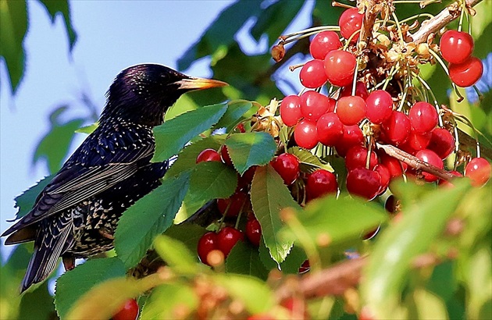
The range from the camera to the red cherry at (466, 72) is 55.8 centimeters.
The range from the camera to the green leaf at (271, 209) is 50.7 centimeters.
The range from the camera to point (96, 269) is 53.3 centimeters.
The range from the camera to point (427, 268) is 35.2 centimeters.
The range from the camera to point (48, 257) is 82.7 centimeters.
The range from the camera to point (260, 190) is 51.8 centimeters.
